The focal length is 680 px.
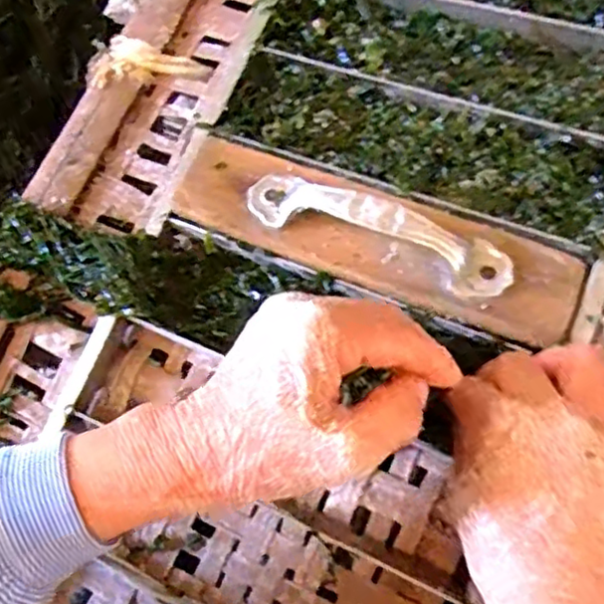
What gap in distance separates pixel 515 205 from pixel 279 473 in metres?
0.229

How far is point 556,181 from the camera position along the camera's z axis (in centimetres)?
40.2

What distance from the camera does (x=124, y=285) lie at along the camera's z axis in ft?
1.244

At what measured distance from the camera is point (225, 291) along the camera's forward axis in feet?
1.289

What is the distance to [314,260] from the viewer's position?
0.377 meters

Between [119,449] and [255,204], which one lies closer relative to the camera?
[119,449]

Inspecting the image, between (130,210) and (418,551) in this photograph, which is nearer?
(418,551)

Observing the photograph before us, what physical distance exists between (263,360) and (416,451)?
0.143 meters

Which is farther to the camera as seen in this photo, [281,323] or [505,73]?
[505,73]

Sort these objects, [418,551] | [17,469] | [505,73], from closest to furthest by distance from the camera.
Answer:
[17,469]
[418,551]
[505,73]

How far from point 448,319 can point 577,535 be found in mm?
124

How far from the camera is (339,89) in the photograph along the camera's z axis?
0.431 meters

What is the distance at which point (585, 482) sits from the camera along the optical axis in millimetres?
279

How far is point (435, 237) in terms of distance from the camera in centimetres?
36.2

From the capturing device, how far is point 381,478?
36.2 centimetres

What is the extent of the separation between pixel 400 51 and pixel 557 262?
0.169m

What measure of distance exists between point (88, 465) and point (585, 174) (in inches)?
12.06

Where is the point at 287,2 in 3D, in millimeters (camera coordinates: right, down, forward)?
(-12, -193, 452)

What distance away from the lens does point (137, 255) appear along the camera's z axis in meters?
0.379

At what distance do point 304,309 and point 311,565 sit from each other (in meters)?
0.165

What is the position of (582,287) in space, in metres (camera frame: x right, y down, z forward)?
(0.138, -0.007, 0.363)

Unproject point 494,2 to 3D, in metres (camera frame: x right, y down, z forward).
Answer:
(0.115, -0.182, 0.446)

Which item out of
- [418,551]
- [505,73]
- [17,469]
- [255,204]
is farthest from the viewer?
[505,73]
